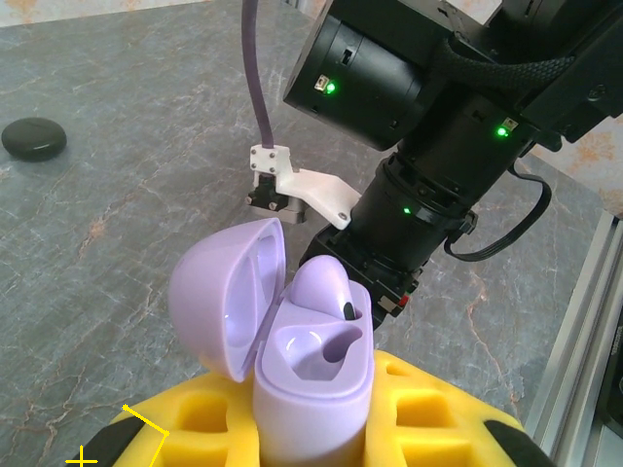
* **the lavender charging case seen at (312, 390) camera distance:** 6 centimeters
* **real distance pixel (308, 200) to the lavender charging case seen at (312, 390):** 19 centimeters
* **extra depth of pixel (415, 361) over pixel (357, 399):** 26 centimeters
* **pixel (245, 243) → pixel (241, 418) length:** 3 centimeters
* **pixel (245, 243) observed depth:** 7 centimeters
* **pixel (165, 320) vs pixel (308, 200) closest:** Pixel (308, 200)
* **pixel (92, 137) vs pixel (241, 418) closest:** Pixel (241, 418)
